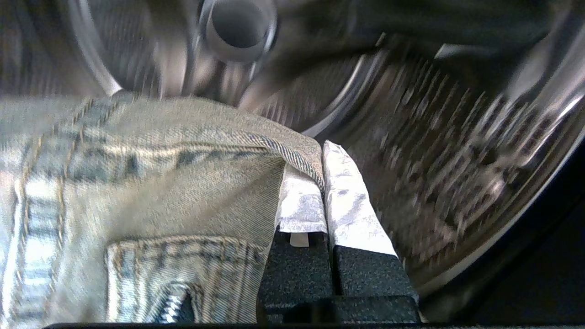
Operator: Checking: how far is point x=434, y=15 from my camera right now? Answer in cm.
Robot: 35.0 cm.
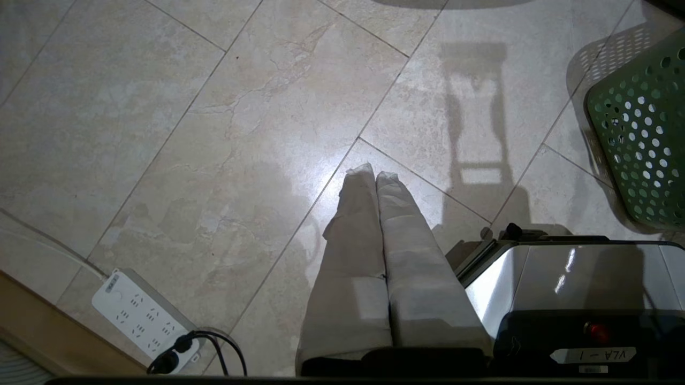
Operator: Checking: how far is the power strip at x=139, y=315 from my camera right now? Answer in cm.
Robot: 68.2 cm.
